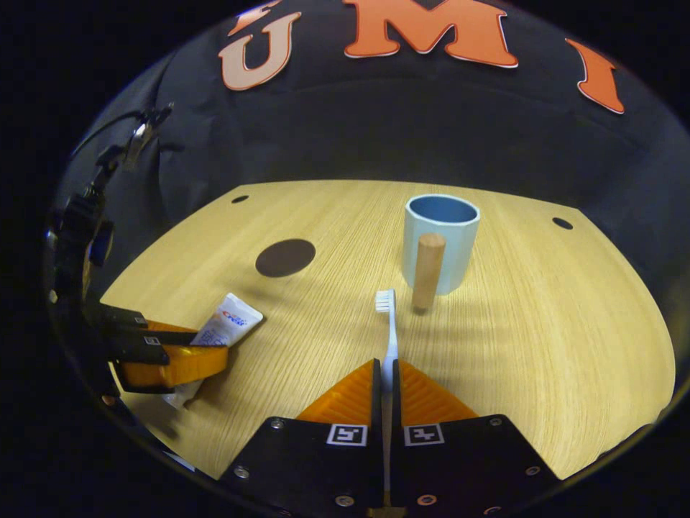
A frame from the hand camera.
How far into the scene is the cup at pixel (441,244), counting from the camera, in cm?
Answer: About 16.0cm from the camera.
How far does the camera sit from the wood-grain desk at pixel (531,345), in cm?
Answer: The camera is 15.7cm from the wood-grain desk at pixel (531,345).
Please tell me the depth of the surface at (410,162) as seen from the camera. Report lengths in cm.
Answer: The depth is 46.7cm.
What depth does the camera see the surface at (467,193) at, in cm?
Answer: 45.3cm, roughly.
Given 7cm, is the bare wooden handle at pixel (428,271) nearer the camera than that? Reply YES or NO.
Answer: NO
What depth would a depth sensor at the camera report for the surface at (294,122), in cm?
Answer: Maybe 44.6cm.
